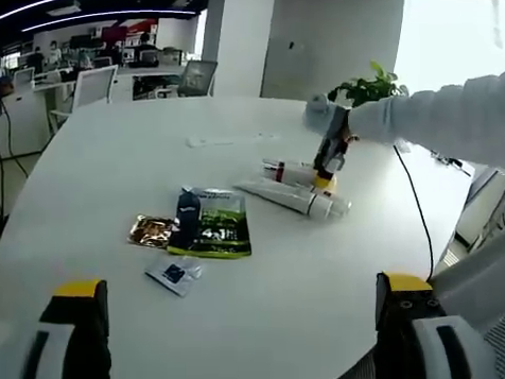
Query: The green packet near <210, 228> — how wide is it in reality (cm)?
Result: around 11.2 centimeters
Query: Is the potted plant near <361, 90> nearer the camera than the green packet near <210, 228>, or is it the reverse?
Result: the green packet
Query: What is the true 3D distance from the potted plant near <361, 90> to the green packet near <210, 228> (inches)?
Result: around 38.6 inches
